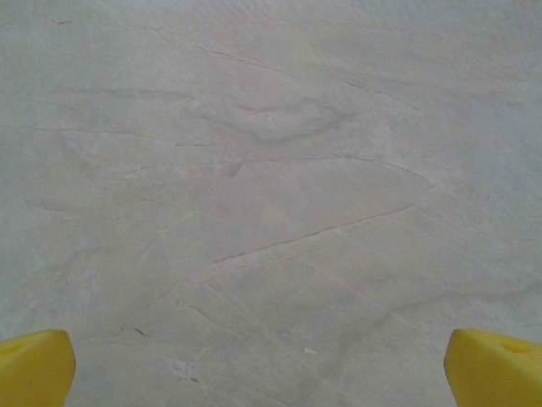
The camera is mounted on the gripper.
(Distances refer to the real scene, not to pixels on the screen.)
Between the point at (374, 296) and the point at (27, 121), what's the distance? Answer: 19.8 centimetres
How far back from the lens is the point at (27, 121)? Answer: 19.6 centimetres
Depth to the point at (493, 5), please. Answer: 32.0 centimetres
